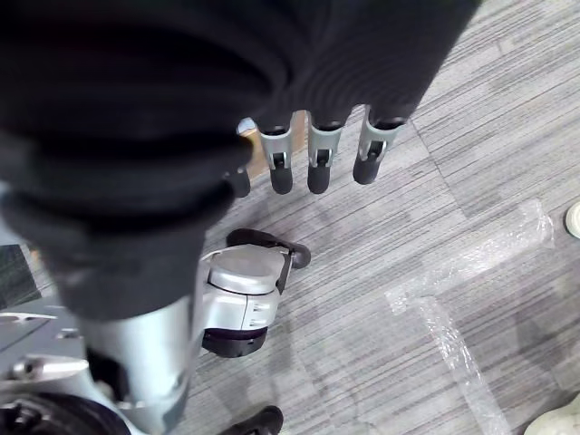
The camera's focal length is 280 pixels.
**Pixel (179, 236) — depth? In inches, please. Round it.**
about 3 in

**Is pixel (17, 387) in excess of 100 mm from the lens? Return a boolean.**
true

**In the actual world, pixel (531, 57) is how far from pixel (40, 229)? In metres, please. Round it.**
about 0.87 m

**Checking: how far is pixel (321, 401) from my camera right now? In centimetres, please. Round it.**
about 60 cm

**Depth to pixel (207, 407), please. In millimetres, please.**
about 603 mm

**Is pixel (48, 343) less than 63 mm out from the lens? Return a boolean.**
false

